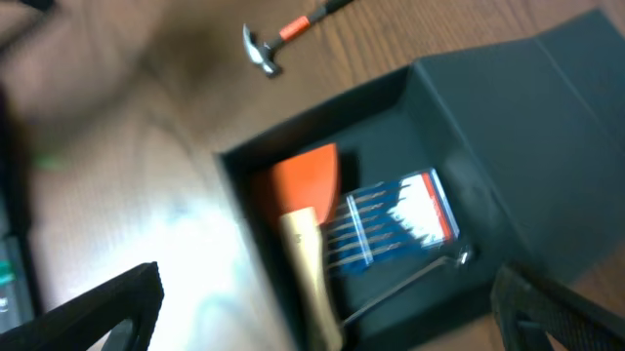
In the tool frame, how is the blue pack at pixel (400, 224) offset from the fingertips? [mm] right: 85 mm / down: 97 mm / forward: 182 mm
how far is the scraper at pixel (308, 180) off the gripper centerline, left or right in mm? left: 3 mm
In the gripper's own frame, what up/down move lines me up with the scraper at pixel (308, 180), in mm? down: 56 mm
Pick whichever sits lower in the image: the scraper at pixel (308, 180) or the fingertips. the fingertips
